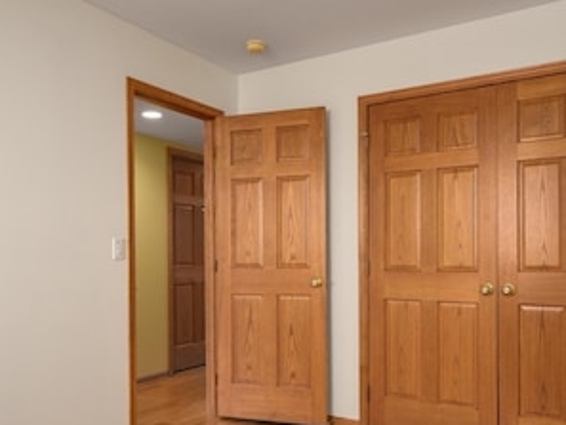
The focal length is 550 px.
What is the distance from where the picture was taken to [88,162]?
115 inches

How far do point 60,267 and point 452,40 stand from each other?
256 centimetres

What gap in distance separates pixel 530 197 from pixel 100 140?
236cm

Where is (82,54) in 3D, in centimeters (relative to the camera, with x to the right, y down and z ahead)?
(-108, -84, 294)

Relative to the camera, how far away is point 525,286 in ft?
9.74

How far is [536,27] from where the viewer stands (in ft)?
10.2

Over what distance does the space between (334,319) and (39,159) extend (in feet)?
6.72

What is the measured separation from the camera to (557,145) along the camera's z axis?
2.94m

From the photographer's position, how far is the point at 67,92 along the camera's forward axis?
2848mm

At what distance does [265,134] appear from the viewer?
3.75 metres

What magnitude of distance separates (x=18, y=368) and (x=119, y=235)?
906mm

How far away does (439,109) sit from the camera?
330 cm

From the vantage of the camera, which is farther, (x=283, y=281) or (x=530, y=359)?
(x=283, y=281)

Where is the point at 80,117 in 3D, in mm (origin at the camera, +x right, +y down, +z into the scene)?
(-1081, -499, 2907)

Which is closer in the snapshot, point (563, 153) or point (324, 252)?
point (563, 153)

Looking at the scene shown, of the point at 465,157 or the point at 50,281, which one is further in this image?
the point at 465,157

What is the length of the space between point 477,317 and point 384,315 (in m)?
0.56

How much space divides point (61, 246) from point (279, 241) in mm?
1424

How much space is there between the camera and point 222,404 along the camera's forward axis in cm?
369

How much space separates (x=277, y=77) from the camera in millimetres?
3974

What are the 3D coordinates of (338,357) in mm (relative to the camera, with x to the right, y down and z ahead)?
(361, 970, 3573)
